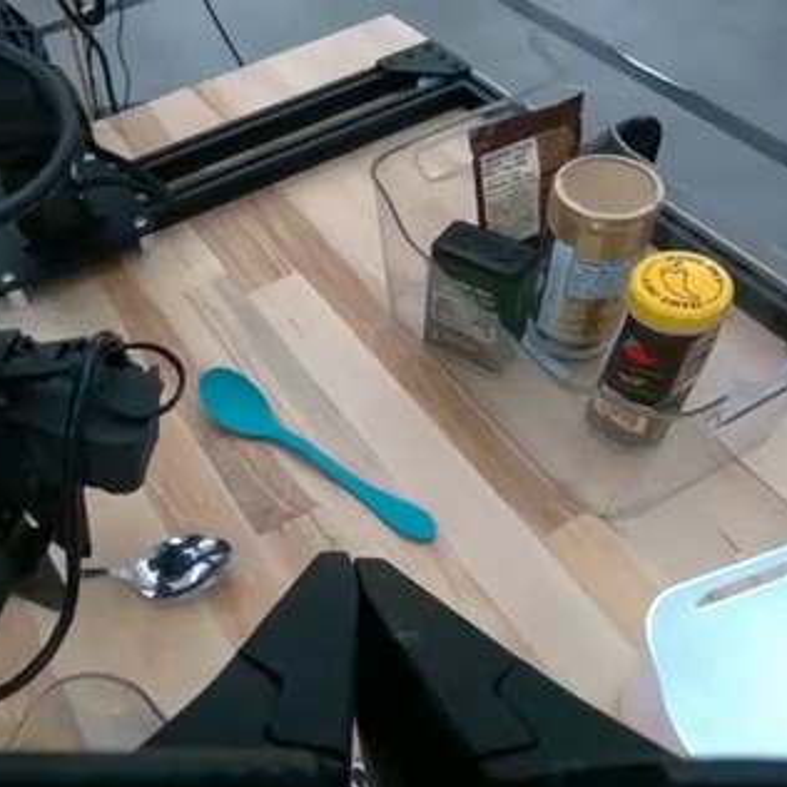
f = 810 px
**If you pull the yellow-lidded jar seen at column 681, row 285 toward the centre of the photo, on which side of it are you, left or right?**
Left

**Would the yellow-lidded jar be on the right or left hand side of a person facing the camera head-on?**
Left

